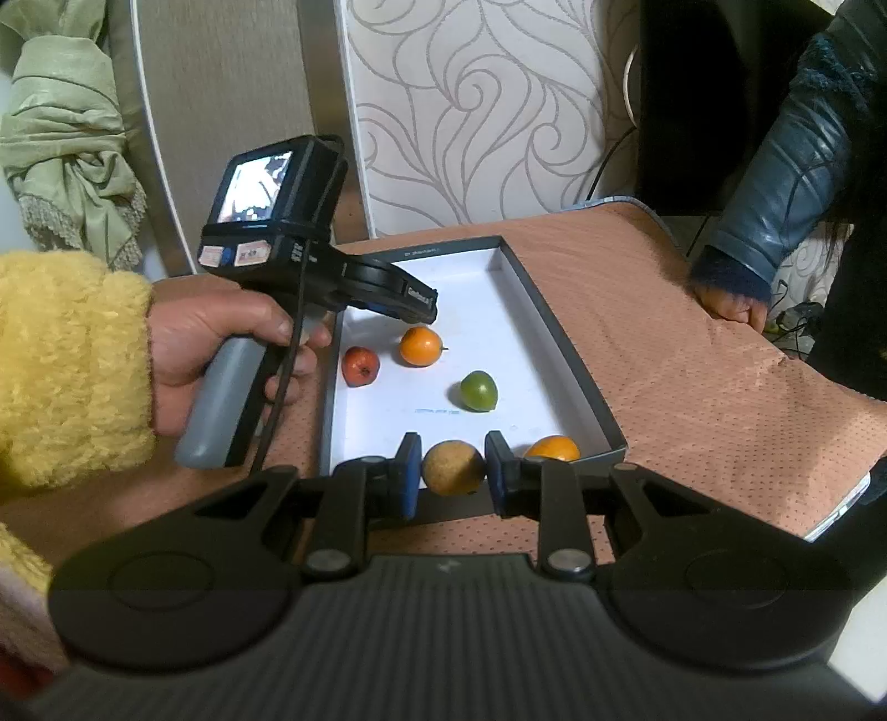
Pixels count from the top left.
Query: Would the lens need a shorter focus distance for the brown fruit at <454, 469> than for the green fruit at <478, 389>?
1. no 2. yes
Result: 2
Query: Suppose someone insists the red fruit at <358, 361> is not farther from the camera than the brown fruit at <454, 469>. Are they right or wrong?
1. right 2. wrong
Result: 2
